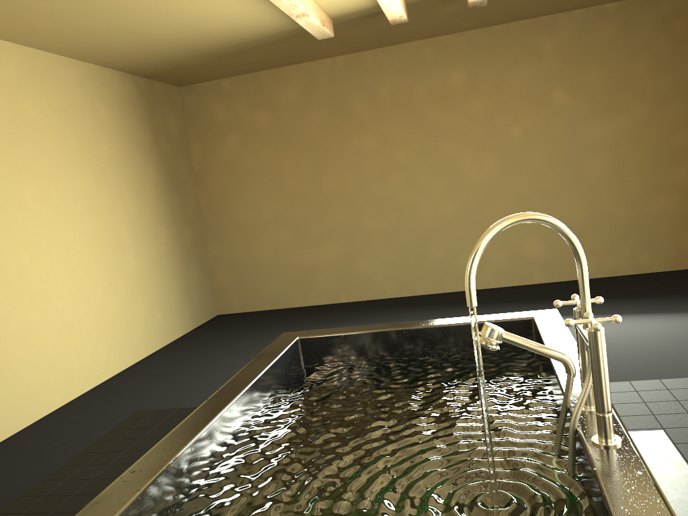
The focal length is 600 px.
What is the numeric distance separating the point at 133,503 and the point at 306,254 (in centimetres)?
553

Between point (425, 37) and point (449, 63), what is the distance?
0.35 meters

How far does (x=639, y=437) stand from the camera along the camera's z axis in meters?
2.52

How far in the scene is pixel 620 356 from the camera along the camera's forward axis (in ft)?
12.3

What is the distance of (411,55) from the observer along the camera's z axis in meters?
6.18

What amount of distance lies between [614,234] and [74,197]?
504cm

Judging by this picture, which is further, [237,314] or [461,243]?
[237,314]

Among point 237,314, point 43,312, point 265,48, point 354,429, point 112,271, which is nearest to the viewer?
point 354,429

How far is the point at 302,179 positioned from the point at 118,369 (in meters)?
2.78

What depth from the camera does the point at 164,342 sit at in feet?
19.1

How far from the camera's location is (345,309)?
20.8ft

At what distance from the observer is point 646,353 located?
12.2ft

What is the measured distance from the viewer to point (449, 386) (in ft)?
6.15

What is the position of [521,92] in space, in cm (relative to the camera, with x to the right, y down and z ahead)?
(178, -158, 600)

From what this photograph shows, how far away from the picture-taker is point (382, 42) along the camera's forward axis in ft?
19.7

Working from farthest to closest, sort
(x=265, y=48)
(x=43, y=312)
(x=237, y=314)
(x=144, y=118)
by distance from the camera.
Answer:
(x=237, y=314) → (x=144, y=118) → (x=265, y=48) → (x=43, y=312)

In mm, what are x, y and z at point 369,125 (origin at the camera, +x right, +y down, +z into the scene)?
(276, -1321, 6366)

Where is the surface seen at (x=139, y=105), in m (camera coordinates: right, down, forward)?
(-2.02, -1.41, 5.89)

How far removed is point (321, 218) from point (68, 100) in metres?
2.81

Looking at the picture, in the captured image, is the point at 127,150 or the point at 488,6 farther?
the point at 127,150

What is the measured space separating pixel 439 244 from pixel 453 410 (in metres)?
4.77

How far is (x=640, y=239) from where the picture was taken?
19.5 feet

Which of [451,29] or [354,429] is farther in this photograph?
[451,29]
